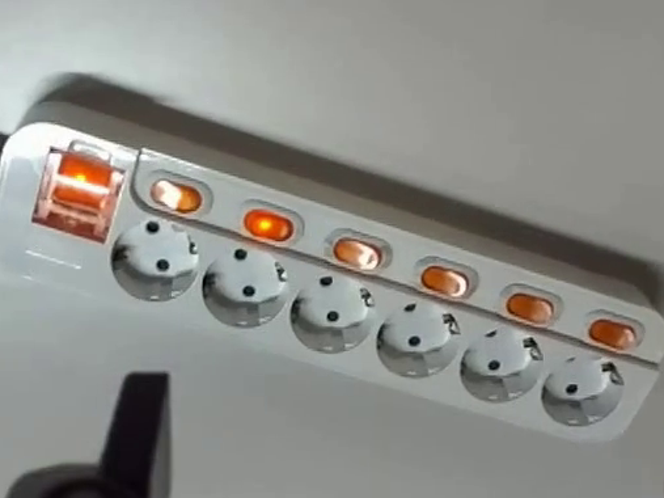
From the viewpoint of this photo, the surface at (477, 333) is 448 mm away.
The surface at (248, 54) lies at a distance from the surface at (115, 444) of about 319 mm.
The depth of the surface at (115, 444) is 129 mm.
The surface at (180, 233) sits 422 mm from the camera.
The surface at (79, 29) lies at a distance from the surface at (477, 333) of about 224 mm.
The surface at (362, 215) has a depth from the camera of 425 mm.
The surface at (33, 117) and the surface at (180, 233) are 80 mm apart.
